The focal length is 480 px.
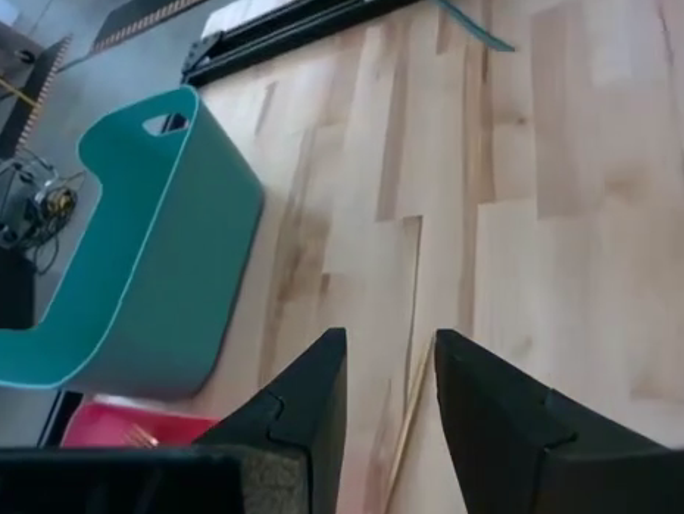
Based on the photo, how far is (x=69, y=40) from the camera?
4110 mm

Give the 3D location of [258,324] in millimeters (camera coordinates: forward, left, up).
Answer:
(416, 73, -59)

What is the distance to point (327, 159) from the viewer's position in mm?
472

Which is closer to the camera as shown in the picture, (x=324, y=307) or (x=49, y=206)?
(x=324, y=307)

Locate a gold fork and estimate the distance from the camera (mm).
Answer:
(406,416), 312 mm

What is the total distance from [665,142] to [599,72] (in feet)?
0.28

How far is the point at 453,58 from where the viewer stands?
45.0 centimetres

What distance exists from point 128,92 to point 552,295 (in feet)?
10.67

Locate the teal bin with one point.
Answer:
(133, 261)

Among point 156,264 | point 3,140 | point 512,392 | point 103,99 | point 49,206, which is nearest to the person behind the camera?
point 512,392

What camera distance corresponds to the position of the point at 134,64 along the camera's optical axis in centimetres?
316.2

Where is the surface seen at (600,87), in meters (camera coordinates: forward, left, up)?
(0.355, -0.194, 0.127)

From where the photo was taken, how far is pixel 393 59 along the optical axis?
0.49 meters

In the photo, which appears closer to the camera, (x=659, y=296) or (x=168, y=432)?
(x=659, y=296)

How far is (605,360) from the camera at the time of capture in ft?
0.88

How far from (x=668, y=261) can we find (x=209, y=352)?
34.1 cm

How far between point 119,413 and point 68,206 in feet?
8.87

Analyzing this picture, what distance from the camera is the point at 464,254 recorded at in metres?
0.35

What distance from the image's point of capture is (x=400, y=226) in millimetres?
388
